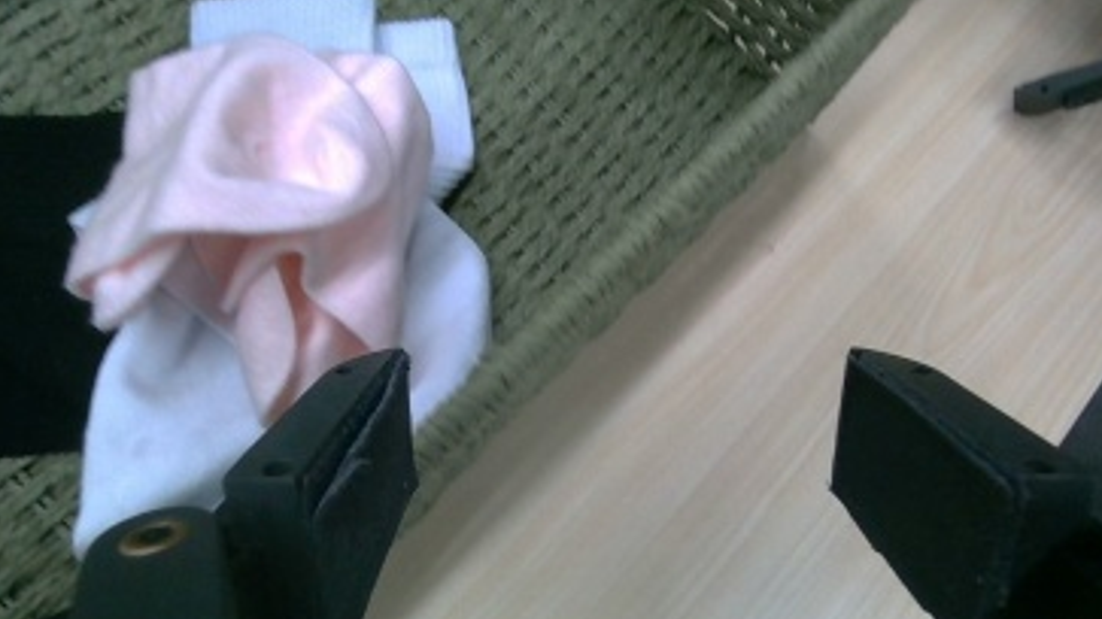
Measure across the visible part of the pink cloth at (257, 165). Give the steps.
True size ≈ 9.2 cm
Edge pixels: (228, 336), (280, 40)
Size in the image = √((280 - 228)² + (336 - 40)²) = 301 px
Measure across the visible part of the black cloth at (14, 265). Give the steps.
True size ≈ 11.7 cm
Edge pixels: (4, 452), (23, 116)
Size in the image = √((23 - 4)² + (452 - 116)²) = 337 px
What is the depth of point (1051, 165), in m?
0.315
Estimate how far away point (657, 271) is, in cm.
25.7
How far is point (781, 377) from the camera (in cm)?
27.1
